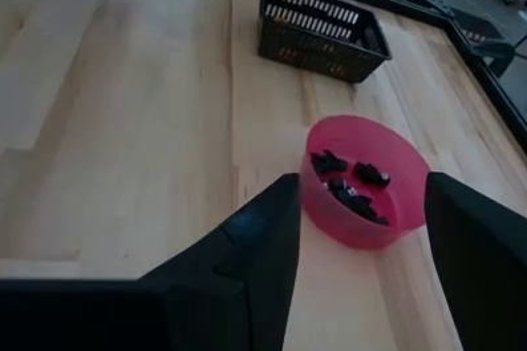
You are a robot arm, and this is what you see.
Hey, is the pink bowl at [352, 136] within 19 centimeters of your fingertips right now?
nope
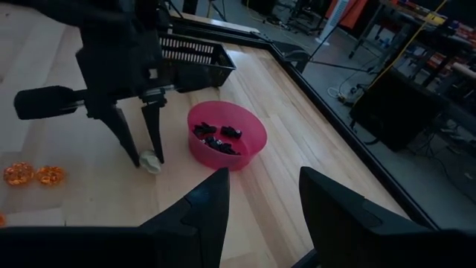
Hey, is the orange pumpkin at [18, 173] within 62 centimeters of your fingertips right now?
yep
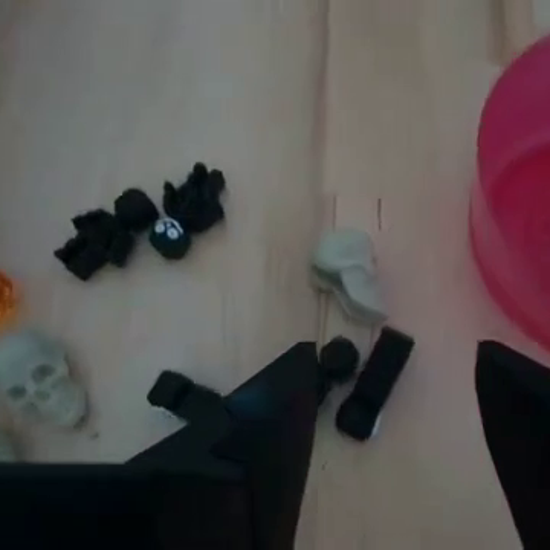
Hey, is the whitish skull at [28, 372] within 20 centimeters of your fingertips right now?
yep
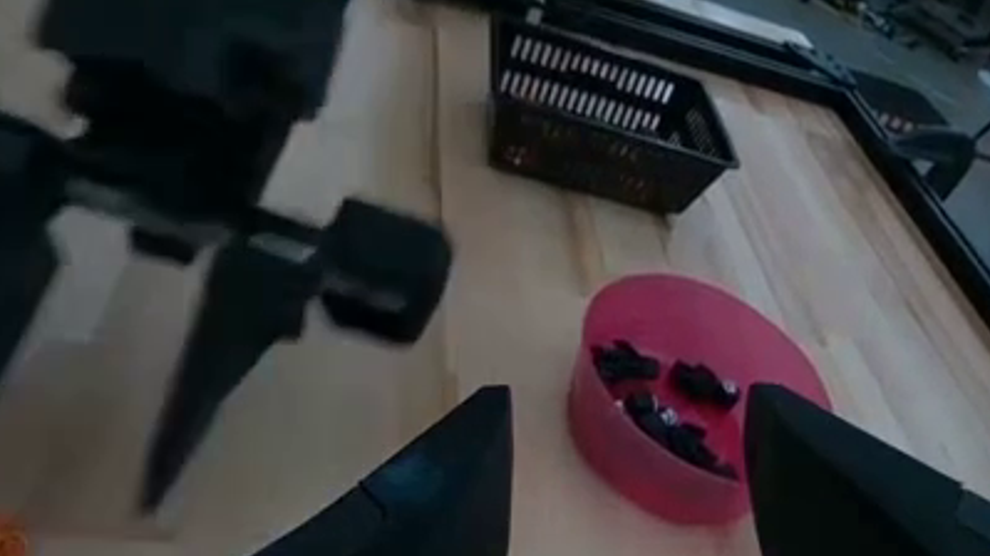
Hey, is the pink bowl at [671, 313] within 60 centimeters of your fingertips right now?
yep
